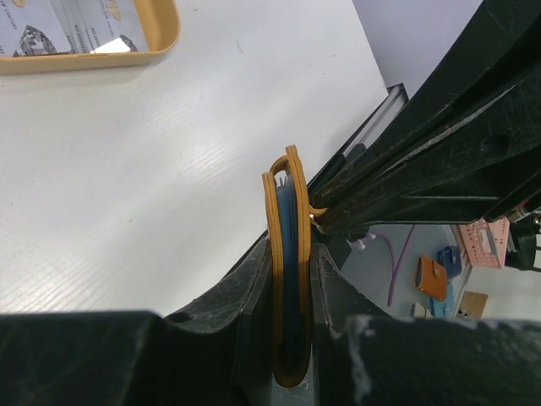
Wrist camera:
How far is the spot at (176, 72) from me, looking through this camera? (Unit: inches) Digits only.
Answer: 16.6
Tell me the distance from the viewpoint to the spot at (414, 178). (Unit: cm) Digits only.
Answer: 13.8
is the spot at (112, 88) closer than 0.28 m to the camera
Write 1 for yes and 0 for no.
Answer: 0
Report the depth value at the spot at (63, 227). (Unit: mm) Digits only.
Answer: 346
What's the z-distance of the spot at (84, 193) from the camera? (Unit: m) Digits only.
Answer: 0.358
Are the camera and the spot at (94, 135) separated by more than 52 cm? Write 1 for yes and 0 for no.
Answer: 0
